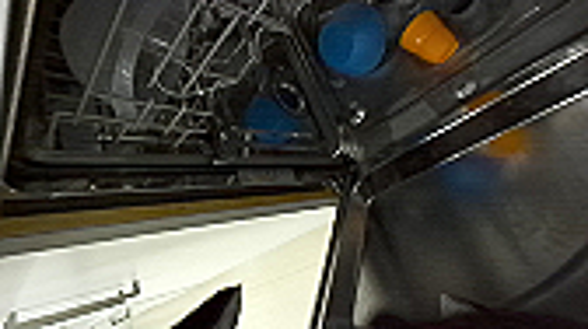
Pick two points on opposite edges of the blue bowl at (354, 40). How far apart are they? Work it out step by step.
Physical size ≈ 12.8 cm
Endpoints: (320, 40), (383, 40)
Size in the image = 383 - 320 = 63 px
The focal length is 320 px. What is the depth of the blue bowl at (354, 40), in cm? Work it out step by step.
Depth = focal length × physical size / size in the image = 320 × 12.8 / 63 = 65.0 cm
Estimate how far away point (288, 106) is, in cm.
67.5
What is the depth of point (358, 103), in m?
0.69
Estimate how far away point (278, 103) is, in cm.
64.7
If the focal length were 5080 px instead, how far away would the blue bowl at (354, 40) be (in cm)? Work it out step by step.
Depth = focal length × physical size / size in the image = 5080 × 12.8 / 63 = 1032.1 cm
